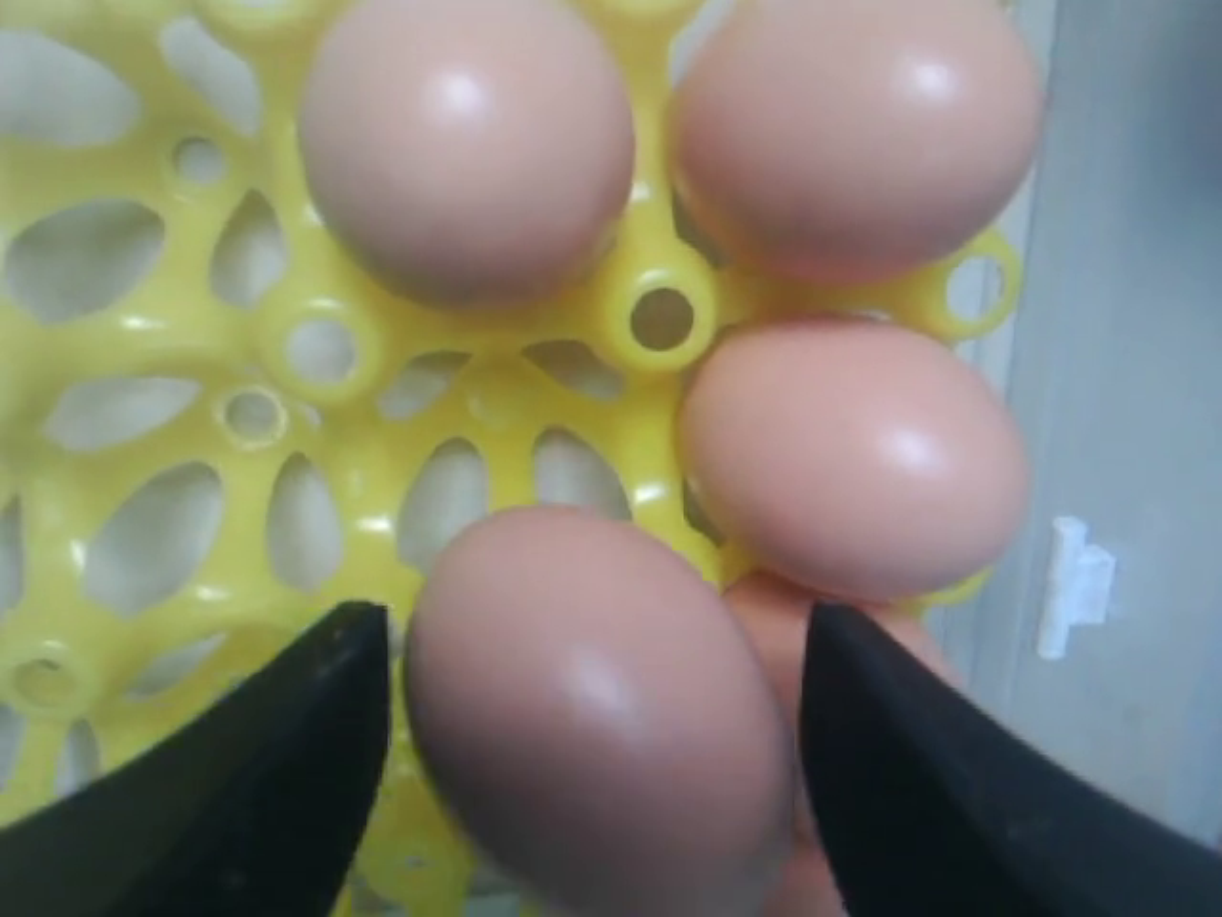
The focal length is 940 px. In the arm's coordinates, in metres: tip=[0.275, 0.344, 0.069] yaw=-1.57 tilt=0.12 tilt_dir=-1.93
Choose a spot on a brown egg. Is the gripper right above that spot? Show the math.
Brown egg: pixel (468, 148)
Going straight down, the gripper lands at: (603, 668)
Offset right in the image: about -0.015 m
Offset up in the image: about 0.063 m
Image right, in the arm's axes = (cos(yaw), sin(yaw)) = (cos(-1.57), sin(-1.57)) = (0.001, -1.000)
Image up, in the arm's axes = (-sin(yaw), cos(yaw)) = (1.000, 0.001)
Move = offset right * image right + offset up * image up = -0.015 * (0.001, -1.000) + 0.063 * (1.000, 0.001) = (0.063, 0.015) m
Target = tip + move = (0.275, 0.344) + (0.063, 0.015) = (0.338, 0.359) m
Length of the move = sqrt(0.063^2 + 0.015^2) = 0.065 m
Lined up (within 0.02 m)? 0.065 >= 0.02, so no
